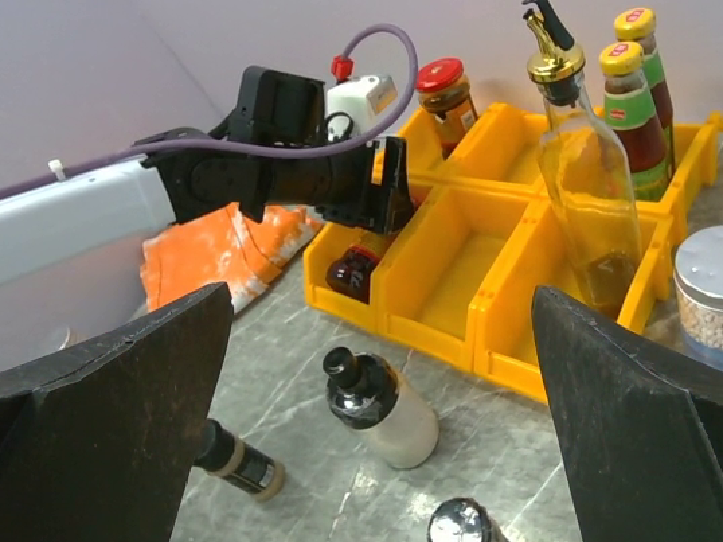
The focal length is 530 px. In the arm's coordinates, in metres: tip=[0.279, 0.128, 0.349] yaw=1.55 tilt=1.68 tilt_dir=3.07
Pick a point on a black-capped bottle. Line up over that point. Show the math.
Black-capped bottle: pixel (370, 396)
Where the gripper would land: below the picture
Error right in the picture ≈ -0.125 m
Error up in the picture ≈ 0.114 m
Picture right, in the arm's axes = (cos(yaw), sin(yaw)) = (cos(1.55), sin(1.55)) = (0.021, 1.000)
Picture up, in the arm's axes = (-sin(yaw), cos(yaw)) = (-1.000, 0.021)
Move = error right × picture right + error up × picture up = -0.125 × (0.021, 1.000) + 0.114 × (-1.000, 0.021) = (-0.117, -0.123) m
Goal = tip + move = (0.279, 0.128) + (-0.117, -0.123) = (0.162, 0.005) m
Length of the move = √((-0.117)² + (-0.123)²) = 0.170 m
Lined up before moving (within 0.02 m)? 0.170 ≥ 0.02, so no
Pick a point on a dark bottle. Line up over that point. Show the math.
Dark bottle: pixel (227, 456)
Where the gripper would land: below the picture
Error right in the picture ≈ -0.280 m
Error up in the picture ≈ 0.104 m
Picture right, in the arm's axes = (cos(yaw), sin(yaw)) = (cos(1.55), sin(1.55)) = (0.021, 1.000)
Picture up, in the arm's axes = (-sin(yaw), cos(yaw)) = (-1.000, 0.021)
Move = error right × picture right + error up × picture up = -0.280 × (0.021, 1.000) + 0.104 × (-1.000, 0.021) = (-0.110, -0.278) m
Goal = tip + move = (0.279, 0.128) + (-0.110, -0.278) = (0.169, -0.150) m
Length of the move = √((-0.110)² + (-0.278)²) = 0.299 m
Lined up before moving (within 0.02 m)? 0.299 ≥ 0.02, so no
